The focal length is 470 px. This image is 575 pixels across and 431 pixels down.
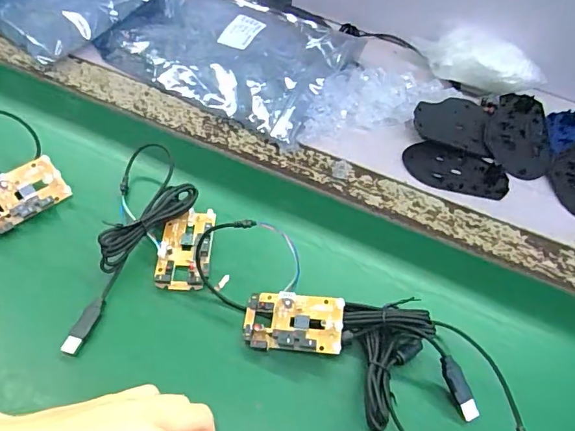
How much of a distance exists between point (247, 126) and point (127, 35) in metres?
0.22

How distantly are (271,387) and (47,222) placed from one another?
0.841 feet

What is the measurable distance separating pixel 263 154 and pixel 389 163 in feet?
0.45

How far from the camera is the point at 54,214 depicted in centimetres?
44.2

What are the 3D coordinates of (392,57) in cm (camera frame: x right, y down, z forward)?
(14.6, -21.9, 65.7)

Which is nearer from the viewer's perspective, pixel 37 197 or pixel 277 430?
pixel 277 430

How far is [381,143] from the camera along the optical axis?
531 mm

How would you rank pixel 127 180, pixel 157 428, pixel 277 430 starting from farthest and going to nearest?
pixel 127 180
pixel 277 430
pixel 157 428

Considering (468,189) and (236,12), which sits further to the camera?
(236,12)

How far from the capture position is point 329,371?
37.4 cm

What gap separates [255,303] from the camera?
392mm

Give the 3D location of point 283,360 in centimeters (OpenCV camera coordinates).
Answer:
(-0.3, 11.5, 37.6)

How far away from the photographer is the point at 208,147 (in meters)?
0.50

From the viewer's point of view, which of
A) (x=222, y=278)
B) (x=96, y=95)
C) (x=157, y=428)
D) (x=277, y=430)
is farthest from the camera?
(x=96, y=95)

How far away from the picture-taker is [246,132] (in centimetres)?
51.5

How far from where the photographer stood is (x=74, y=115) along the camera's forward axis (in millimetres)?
519

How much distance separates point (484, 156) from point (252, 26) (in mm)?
306

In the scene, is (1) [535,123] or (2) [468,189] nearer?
(2) [468,189]

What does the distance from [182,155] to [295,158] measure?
0.387 feet

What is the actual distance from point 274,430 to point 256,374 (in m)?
0.04

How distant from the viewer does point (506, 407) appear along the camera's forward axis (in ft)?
1.15

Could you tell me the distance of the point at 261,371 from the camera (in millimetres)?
370

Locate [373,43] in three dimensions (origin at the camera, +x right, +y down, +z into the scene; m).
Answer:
(0.119, -0.238, 0.655)
